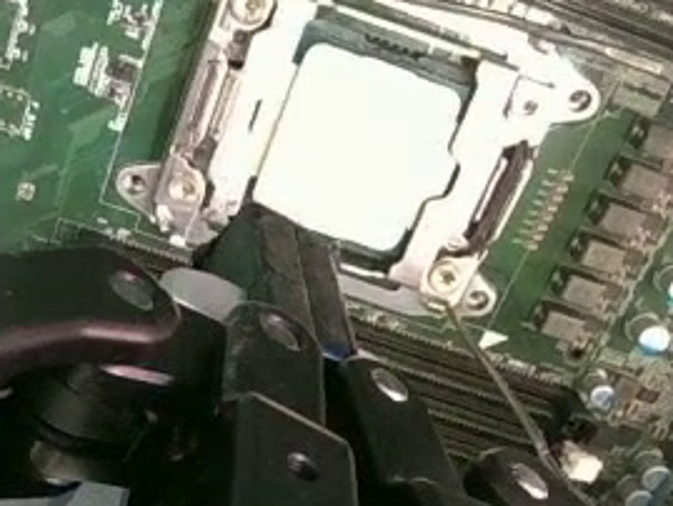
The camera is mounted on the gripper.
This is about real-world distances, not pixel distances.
Please estimate how far the spot at pixel x=466, y=166 lies from the spot at pixel x=26, y=482. A rough figure will do. About 166 mm.
What's the depth to the spot at pixel x=466, y=166? A rough figure will do. About 248 mm from the camera.
Now determine: the spot at pixel x=321, y=371 or the spot at pixel x=384, y=261, which is farther from the camera? It's the spot at pixel x=384, y=261.
how far away is the spot at pixel x=153, y=189 from the spot at pixel x=384, y=261
A rough figure will do. About 62 mm apart.
